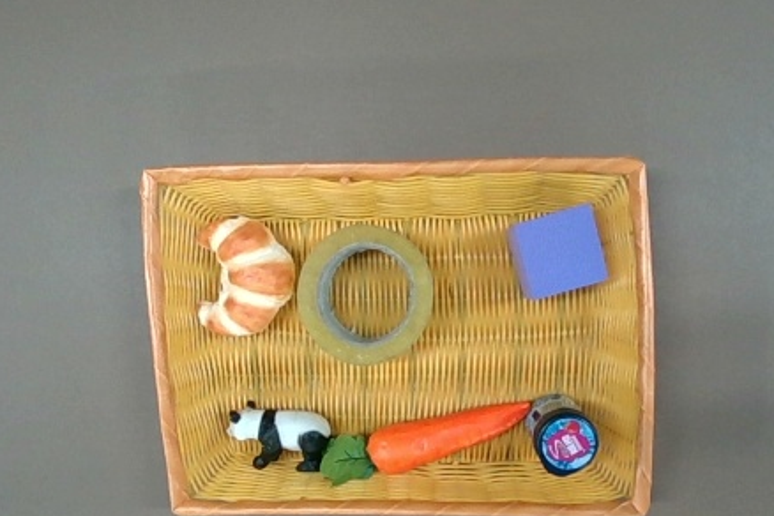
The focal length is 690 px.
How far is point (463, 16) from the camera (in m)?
0.568
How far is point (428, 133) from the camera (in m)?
0.581
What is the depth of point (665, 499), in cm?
60.7
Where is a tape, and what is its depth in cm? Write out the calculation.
Position in the image: (311, 297)
Edge pixels: (365, 225), (365, 364)
Size in the image = 364 − 225 = 139 px
True size ≈ 11.2 cm
Distance from the camera = focal length × true size ÷ size in the image = 690 × 11.2 ÷ 139 = 55.6 cm
